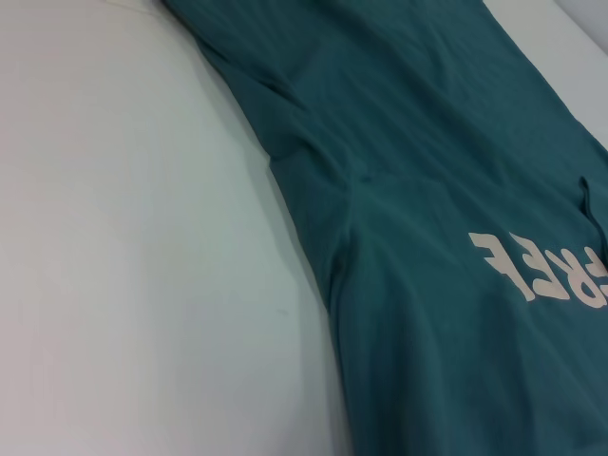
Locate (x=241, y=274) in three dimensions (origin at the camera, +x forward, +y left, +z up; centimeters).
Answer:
(27.0, 2.6, -2.0)

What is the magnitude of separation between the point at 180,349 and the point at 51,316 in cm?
4.9

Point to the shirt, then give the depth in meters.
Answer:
(427, 142), 0.433 meters

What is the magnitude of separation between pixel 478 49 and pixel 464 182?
296mm

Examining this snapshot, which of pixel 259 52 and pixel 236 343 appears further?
pixel 259 52

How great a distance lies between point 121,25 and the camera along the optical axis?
1.160 ft

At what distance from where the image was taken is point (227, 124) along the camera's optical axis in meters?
0.340

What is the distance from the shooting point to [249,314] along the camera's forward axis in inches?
10.13

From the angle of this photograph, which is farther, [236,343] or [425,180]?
[425,180]

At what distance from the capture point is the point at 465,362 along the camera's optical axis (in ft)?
0.932

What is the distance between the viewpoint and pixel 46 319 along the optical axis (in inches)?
8.35

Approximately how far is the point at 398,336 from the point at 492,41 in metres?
0.541

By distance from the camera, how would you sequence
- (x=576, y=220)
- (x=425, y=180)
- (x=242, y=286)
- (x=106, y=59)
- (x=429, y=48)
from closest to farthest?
(x=242, y=286) < (x=106, y=59) < (x=425, y=180) < (x=576, y=220) < (x=429, y=48)

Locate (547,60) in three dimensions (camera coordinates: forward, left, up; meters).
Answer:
(0.764, -0.327, 0.225)

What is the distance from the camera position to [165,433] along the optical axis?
8.14 inches

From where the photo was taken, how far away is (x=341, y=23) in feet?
1.660

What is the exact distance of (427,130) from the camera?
44.9cm

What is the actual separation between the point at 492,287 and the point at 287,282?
12.8cm
